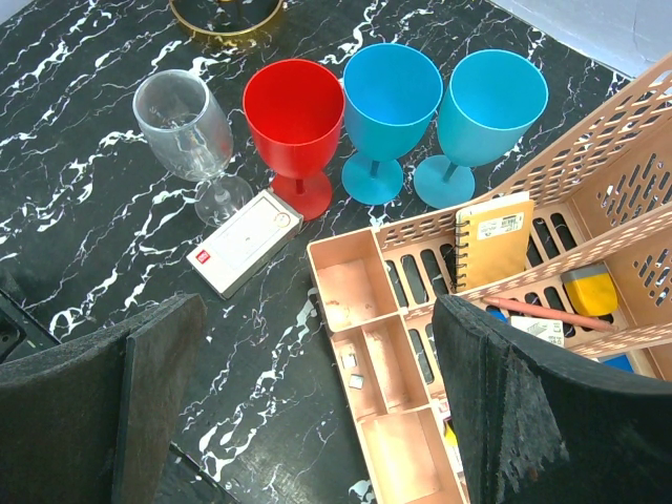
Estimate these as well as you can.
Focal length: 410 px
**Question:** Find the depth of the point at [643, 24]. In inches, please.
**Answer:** The point at [643, 24] has a depth from the camera of 21.0 inches.

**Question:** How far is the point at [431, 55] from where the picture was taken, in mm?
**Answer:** Along the camera's viewing axis, the point at [431, 55] is 562 millimetres out.

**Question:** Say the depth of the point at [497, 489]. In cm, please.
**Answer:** Relative to the camera, the point at [497, 489] sits at a depth of 9.6 centimetres.

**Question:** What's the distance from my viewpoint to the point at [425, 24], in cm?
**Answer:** The z-distance from the camera to the point at [425, 24] is 57.8 centimetres.

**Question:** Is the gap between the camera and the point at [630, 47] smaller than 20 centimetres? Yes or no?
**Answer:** No.

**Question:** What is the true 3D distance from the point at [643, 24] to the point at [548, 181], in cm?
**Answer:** The estimated distance from the point at [548, 181] to the point at [643, 24] is 32.7 centimetres.

